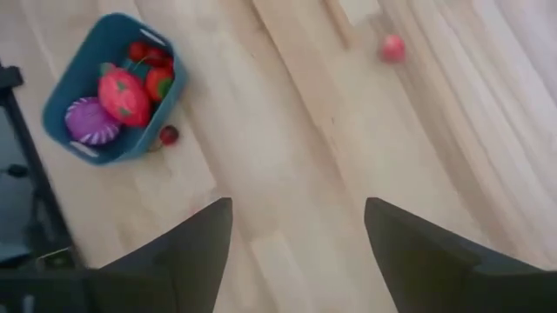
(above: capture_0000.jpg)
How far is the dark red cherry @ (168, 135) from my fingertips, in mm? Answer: Roughly 267 millimeters.
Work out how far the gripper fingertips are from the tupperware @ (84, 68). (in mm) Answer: roughly 331 millimeters
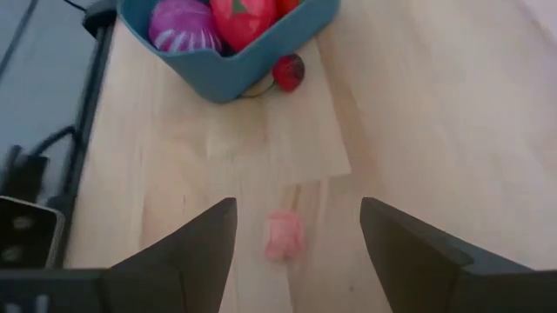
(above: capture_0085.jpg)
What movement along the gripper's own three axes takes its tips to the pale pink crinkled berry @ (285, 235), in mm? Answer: You'd move 6 millimeters to the left, 32 millimeters down and 26 millimeters forward.
